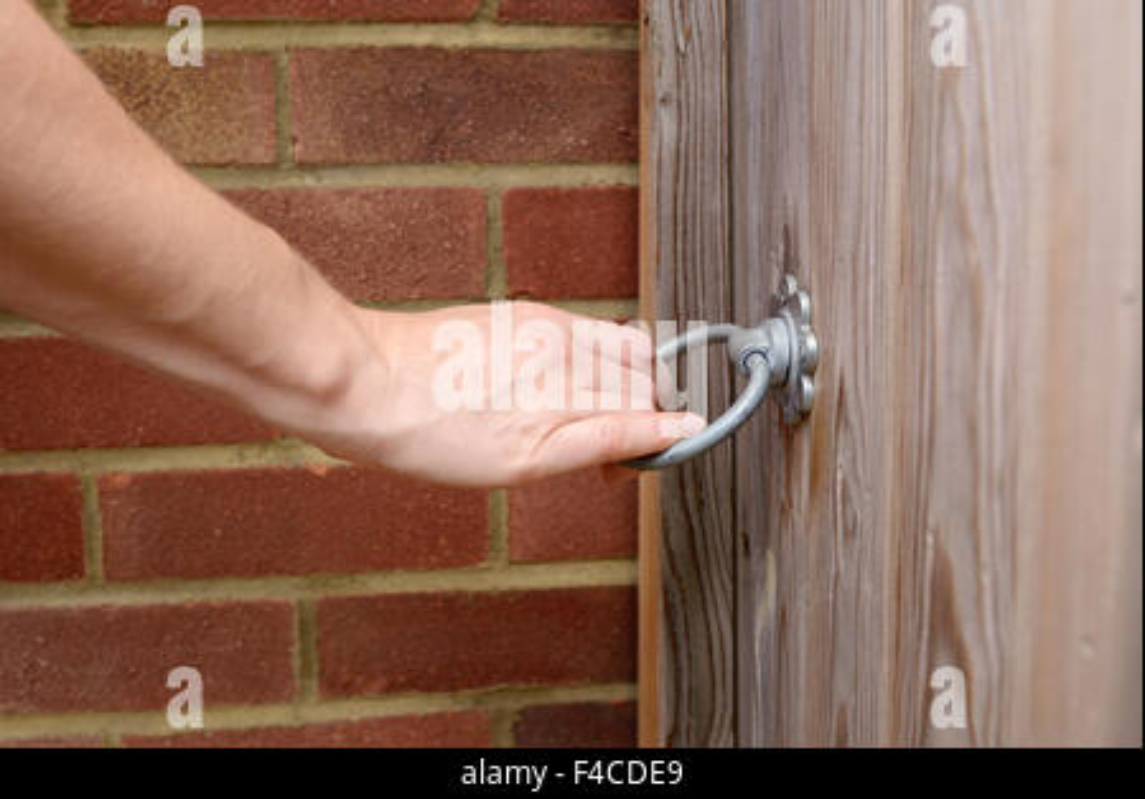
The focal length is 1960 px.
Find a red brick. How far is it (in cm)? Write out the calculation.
Pixel: (283, 525)
Endpoints: (105, 525), (487, 525)
Span in pixels = 487 - 105 = 382 px
Real span ≈ 21.5 cm
Distance from the camera = focal length * real span / span in pixels = 1960 * 21.5 / 382 = 110.3 cm
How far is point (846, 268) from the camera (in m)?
0.86
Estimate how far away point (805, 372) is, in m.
0.92
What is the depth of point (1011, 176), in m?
0.73
